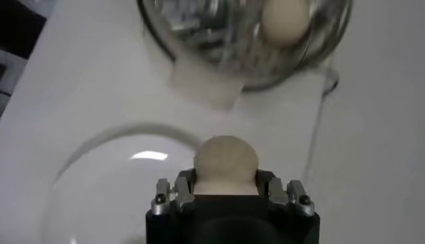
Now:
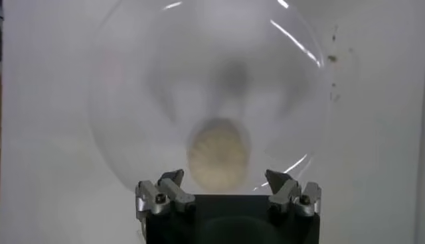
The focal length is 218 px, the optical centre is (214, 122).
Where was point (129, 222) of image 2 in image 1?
out of view
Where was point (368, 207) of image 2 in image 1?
out of view
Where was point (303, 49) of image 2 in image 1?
hidden
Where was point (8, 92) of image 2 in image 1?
out of view
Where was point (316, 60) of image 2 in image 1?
hidden
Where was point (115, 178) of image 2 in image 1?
out of view
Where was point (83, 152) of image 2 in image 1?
out of view
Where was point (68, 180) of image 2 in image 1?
out of view
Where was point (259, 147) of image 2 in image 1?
out of view
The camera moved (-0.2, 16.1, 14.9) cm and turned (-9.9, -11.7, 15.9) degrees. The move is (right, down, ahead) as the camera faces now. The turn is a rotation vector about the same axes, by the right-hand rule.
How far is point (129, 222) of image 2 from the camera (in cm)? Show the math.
In image 1: out of view, so can't triangulate
Depth ≈ 29.5 cm
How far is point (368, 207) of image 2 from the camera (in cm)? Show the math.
In image 1: out of view, so can't triangulate
Depth ≈ 31.8 cm
